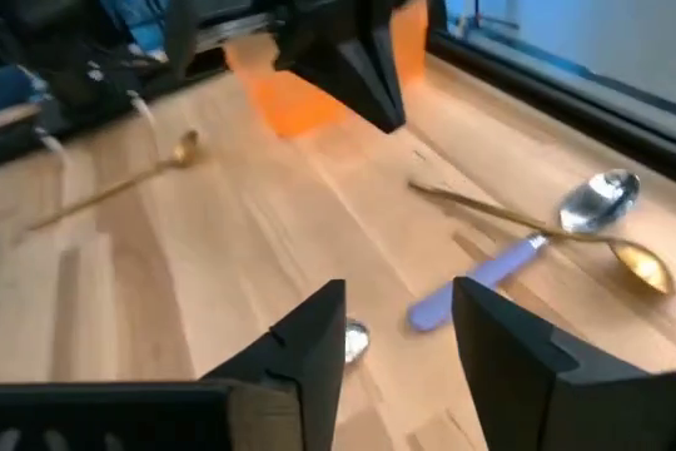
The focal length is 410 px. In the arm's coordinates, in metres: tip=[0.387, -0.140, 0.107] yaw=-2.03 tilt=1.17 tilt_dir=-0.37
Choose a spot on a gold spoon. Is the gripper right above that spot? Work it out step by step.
Gold spoon: at (637, 257)
Spot straight below the gripper: (437, 442)
Error right in the image ≈ 0.121 m
Error up in the image ≈ 0.083 m
Image right, in the arm's axes = (cos(yaw), sin(yaw)) = (cos(-2.03), sin(-2.03)) = (-0.443, -0.896)
Image up, in the arm's axes = (-sin(yaw), cos(yaw)) = (0.896, -0.443)
Move = error right × image right + error up × image up = 0.121 × (-0.443, -0.896) + 0.083 × (0.896, -0.443) = (0.021, -0.145) m
Target = tip + move = (0.387, -0.140) + (0.021, -0.145) = (0.408, -0.285) m
Length of the move = √(0.021² + (-0.145)²) = 0.147 m
Lined up (within 0.02 m)? 0.147 ≥ 0.02, so no
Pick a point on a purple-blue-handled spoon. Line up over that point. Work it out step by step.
Purple-blue-handled spoon: at (599, 202)
Spot straight below the gripper: (437, 442)
Error right in the image ≈ 0.120 m
Error up in the image ≈ 0.131 m
Image right, in the arm's axes = (cos(yaw), sin(yaw)) = (cos(-2.03), sin(-2.03)) = (-0.443, -0.896)
Image up, in the arm's axes = (-sin(yaw), cos(yaw)) = (0.896, -0.443)
Move = error right × image right + error up × image up = 0.120 × (-0.443, -0.896) + 0.131 × (0.896, -0.443) = (0.064, -0.166) m
Target = tip + move = (0.387, -0.140) + (0.064, -0.166) = (0.451, -0.306) m
Length of the move = √(0.064² + (-0.166)²) = 0.178 m
Lined up to begin with (within 0.02 m)? 0.178 ≥ 0.02, so no
